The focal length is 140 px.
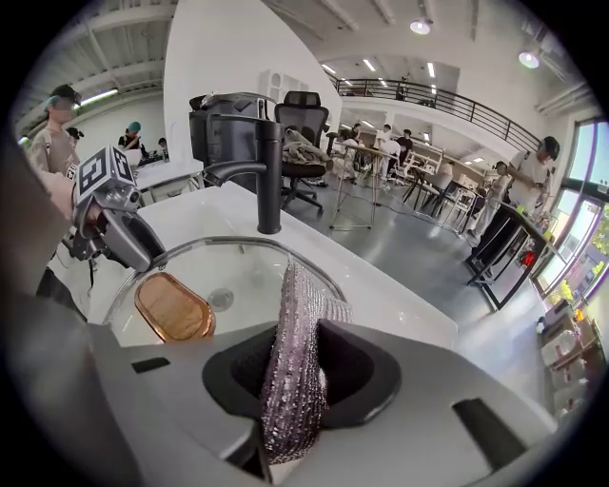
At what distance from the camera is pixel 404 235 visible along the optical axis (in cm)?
132.4

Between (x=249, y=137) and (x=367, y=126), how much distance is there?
4.746 m

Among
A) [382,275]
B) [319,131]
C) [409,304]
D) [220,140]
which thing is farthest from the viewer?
[319,131]

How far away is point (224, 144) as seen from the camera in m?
0.966

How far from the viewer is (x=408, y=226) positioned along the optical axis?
58.63 inches

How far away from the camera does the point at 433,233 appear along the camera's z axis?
58.27 inches

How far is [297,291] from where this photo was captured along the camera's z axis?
98 millimetres

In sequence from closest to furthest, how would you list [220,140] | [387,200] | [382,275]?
1. [382,275]
2. [220,140]
3. [387,200]

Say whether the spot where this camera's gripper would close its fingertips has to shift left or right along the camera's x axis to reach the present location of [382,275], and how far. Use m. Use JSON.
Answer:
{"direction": "right", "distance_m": 0.120}

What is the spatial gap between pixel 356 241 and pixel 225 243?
108.3 cm

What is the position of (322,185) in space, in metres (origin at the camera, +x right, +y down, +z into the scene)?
(0.244, -0.966, 2.154)

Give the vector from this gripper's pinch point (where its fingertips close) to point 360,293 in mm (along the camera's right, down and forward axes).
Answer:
(78, 10, 71)

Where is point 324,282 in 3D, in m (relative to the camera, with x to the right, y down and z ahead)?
(0.024, 0.048, 0.181)

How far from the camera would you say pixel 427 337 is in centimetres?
12.9

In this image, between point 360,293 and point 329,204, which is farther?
point 329,204

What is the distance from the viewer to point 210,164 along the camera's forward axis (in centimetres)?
119.4

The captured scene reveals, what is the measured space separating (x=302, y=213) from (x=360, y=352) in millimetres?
1402

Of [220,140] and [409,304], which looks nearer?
[409,304]

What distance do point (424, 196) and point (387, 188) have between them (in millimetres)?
806

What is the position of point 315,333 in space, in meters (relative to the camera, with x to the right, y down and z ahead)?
(0.006, 0.058, 0.086)

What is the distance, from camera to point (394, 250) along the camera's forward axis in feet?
3.623

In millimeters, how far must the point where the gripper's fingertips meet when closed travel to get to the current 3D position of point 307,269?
92

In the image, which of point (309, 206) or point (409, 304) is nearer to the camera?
point (409, 304)

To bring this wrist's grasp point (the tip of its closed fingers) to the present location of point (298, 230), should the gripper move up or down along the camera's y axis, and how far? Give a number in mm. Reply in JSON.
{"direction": "up", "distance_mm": 82}

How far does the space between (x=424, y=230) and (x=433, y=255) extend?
1.789 ft

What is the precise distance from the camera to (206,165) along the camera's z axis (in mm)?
1268

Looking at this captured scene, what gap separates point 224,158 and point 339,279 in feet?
4.642
